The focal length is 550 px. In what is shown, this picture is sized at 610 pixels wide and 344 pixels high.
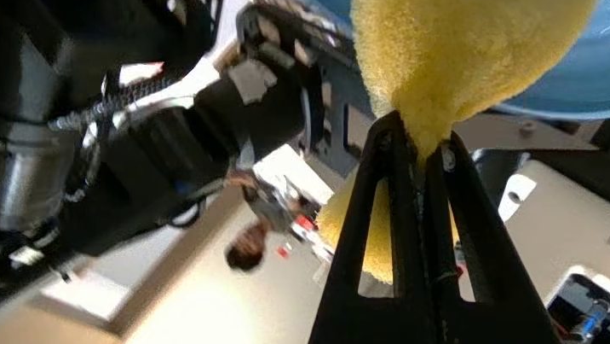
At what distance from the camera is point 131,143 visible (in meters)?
0.437

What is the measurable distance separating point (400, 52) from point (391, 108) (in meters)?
0.012

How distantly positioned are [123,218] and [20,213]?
0.152 m

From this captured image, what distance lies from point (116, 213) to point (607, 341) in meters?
0.387

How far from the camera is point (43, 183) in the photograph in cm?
26.4

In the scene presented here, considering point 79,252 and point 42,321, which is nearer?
point 79,252

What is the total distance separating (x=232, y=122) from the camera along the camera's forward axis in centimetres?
46.7

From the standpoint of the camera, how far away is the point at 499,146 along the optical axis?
1.244 ft

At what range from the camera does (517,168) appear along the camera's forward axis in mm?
376

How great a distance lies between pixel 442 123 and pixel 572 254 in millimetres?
257

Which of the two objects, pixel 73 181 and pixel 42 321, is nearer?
pixel 73 181

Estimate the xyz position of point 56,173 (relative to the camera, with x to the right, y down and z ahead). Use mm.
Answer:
(-114, 0, 266)

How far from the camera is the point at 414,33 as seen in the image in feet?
0.367

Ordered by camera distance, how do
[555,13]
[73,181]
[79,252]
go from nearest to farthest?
[555,13], [73,181], [79,252]

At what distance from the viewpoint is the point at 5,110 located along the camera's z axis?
232 mm

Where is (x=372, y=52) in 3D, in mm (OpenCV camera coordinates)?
(15, -26, 117)

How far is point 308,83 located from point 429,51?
384mm

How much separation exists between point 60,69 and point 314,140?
1.105ft

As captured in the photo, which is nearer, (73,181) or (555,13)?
(555,13)

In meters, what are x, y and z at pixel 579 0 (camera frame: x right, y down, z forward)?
(0.059, -0.037, 0.110)

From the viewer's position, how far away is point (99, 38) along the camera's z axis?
20.3 centimetres

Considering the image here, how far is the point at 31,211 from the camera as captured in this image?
0.900 feet

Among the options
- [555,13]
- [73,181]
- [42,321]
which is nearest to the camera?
[555,13]
